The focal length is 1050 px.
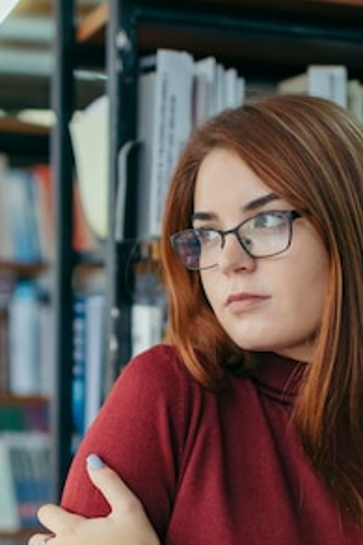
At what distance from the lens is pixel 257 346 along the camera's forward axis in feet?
3.85

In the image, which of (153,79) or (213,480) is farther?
(153,79)

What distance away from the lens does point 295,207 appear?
3.80 ft

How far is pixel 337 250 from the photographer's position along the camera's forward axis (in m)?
1.16

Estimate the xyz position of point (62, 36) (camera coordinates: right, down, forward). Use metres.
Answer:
(-0.21, -0.42, 1.93)

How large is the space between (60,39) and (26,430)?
1709mm

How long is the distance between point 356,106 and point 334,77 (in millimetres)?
68

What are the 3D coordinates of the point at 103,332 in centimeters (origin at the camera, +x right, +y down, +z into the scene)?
(-13, 10, 179)

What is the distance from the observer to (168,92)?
1.65 metres

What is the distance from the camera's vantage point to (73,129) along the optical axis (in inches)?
76.6

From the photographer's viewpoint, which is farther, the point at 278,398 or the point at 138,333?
the point at 138,333

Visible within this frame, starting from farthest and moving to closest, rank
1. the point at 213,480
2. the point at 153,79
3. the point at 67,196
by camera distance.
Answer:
the point at 67,196 → the point at 153,79 → the point at 213,480

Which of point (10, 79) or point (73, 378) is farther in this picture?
point (10, 79)

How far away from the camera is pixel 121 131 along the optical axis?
1632 mm

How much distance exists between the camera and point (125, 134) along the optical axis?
5.37 ft

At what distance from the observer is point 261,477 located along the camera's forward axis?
3.68 ft

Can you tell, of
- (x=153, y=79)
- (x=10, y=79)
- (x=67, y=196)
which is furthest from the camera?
(x=10, y=79)

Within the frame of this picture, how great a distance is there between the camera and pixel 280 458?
1.15 meters

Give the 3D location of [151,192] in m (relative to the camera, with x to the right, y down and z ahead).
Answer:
(-0.05, -0.12, 1.63)

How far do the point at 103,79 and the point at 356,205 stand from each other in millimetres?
874

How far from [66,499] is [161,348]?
0.21 metres

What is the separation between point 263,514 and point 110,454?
0.57 feet

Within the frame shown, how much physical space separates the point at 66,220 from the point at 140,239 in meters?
0.34
